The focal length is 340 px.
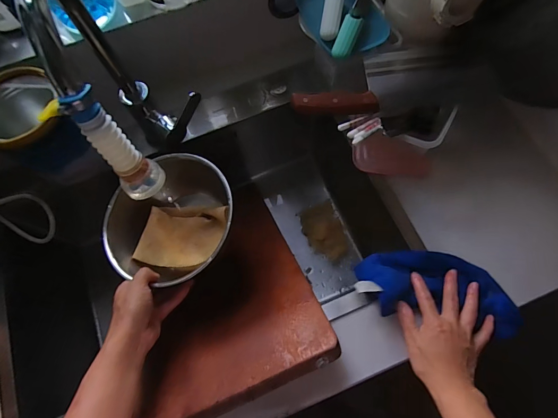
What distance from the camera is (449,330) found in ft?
1.402

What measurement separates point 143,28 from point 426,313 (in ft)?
2.122

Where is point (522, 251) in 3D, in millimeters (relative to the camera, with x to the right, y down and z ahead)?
(370, 65, 512)

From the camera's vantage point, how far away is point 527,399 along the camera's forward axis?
0.722m

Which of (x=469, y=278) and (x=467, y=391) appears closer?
(x=467, y=391)

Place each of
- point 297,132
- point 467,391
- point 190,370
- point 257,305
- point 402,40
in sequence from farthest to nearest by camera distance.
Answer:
point 297,132, point 402,40, point 257,305, point 190,370, point 467,391

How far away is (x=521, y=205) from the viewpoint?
53.8 cm

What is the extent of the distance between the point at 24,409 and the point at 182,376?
24.4 cm

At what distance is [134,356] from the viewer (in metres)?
0.375

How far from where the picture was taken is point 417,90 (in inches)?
23.81

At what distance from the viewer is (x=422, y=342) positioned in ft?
1.389

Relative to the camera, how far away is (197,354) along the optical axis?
45.5 cm

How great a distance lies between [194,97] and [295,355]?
15.26 inches

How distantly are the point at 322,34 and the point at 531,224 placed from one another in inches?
17.28

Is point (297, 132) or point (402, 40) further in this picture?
point (297, 132)

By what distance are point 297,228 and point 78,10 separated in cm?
53.3

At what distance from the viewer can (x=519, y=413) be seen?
0.742 meters

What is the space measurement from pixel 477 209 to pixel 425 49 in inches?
10.81

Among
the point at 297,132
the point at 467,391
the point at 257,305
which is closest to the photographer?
the point at 467,391

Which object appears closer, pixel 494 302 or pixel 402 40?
pixel 494 302

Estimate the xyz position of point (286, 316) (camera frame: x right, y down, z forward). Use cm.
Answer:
(1.0, 14.8, 46.2)

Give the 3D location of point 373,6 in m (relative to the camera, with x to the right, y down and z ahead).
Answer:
(0.153, -0.328, 0.544)

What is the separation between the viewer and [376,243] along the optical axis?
23.68 inches
